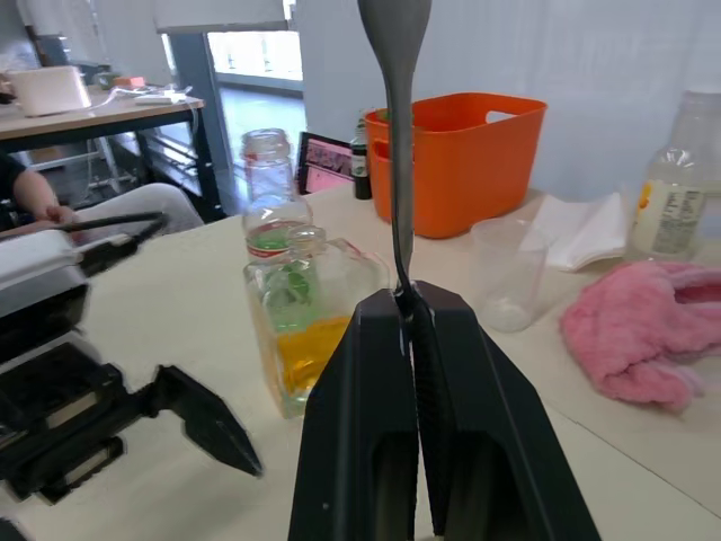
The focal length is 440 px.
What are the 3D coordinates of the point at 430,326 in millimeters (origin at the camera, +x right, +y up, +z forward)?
(12, -10, 74)

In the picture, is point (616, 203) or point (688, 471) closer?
point (688, 471)

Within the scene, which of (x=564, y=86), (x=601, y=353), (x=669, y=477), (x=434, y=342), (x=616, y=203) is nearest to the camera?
(x=434, y=342)

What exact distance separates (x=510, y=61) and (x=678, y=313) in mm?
610

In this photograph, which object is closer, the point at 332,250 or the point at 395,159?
the point at 395,159

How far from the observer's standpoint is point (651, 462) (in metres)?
0.297

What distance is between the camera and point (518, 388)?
66mm

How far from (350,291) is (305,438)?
0.273m

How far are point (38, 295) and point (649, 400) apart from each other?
1.267 ft

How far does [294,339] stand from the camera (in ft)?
1.079

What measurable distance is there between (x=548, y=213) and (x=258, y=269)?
46.2 centimetres

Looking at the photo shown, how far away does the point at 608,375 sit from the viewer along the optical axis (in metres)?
0.347

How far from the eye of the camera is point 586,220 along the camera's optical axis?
570mm

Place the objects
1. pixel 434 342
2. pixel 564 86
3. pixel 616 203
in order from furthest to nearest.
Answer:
pixel 564 86
pixel 616 203
pixel 434 342

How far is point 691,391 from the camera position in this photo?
0.326m

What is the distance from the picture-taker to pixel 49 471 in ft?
0.599

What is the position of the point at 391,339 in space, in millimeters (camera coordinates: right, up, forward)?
(5, -12, 71)

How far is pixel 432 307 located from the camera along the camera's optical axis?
7.8 cm

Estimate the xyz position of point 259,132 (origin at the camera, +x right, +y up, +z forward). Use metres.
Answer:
(-0.082, 0.110, 0.361)

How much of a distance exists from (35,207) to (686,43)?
4.281 ft

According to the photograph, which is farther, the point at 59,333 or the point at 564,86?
the point at 564,86

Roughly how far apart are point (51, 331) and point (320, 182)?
0.956m

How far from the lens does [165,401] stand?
0.221 metres
